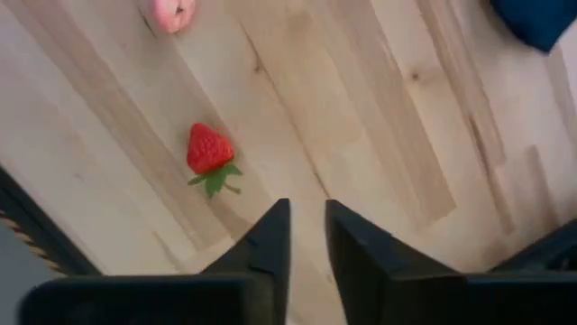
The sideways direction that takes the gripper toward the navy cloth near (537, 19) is right.
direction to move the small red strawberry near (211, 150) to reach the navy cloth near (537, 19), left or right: right
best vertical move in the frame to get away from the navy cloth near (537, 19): down
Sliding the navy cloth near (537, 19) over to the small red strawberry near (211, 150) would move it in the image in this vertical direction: down.
